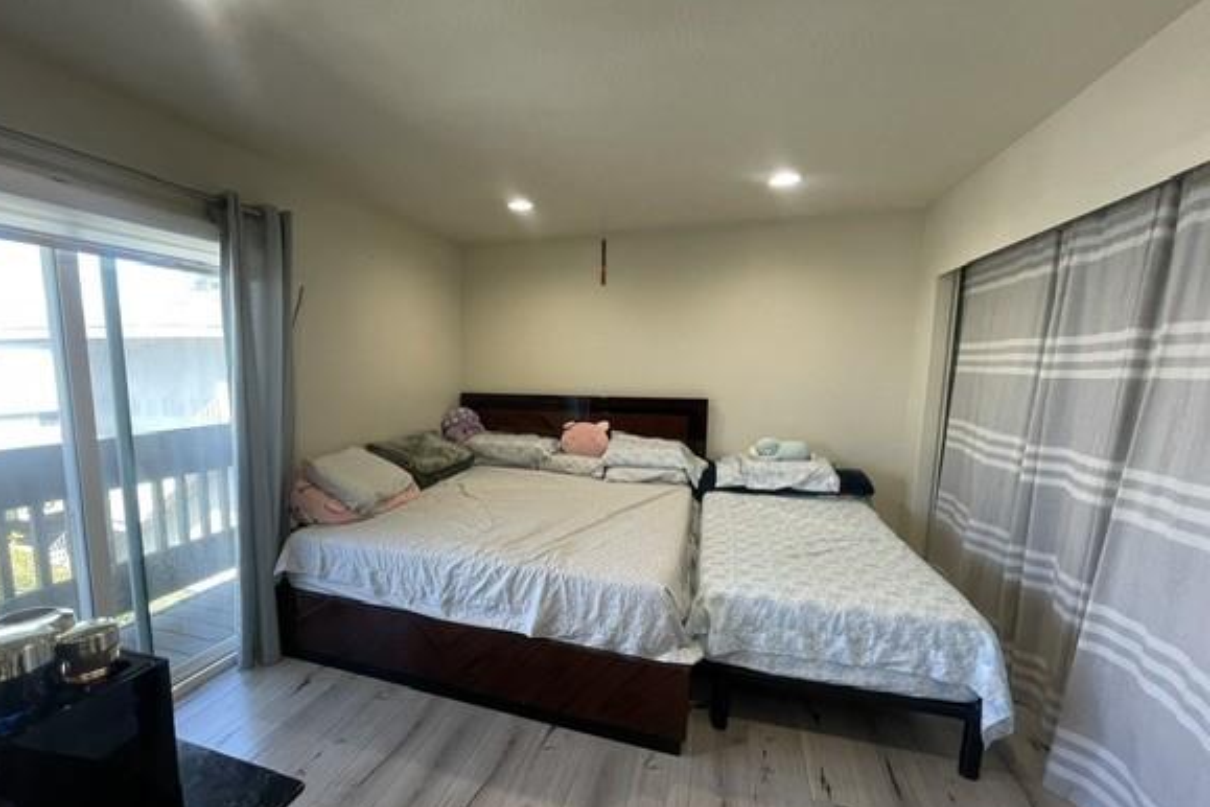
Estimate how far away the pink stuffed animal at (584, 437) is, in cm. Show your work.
Opposite edges: (560, 439), (609, 439)
Real span ≈ 35.5 cm
Apparent span = 609 − 560 = 49 px
Focal length ≈ 560 px
Distance = focal length × real span ÷ apparent span = 560 × 35.5 ÷ 49 = 405.7 cm
